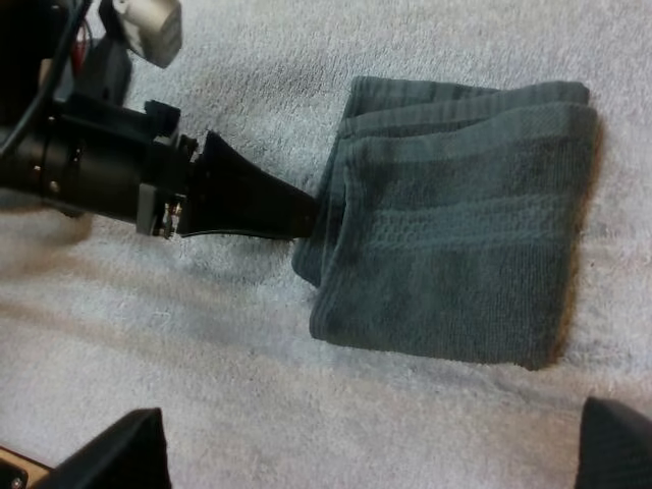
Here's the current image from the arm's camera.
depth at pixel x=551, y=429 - 0.294 metres
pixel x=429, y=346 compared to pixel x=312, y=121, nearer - pixel x=429, y=346
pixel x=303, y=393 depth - 0.360 metres
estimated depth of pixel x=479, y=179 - 0.333 metres
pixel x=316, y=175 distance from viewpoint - 0.391 metres
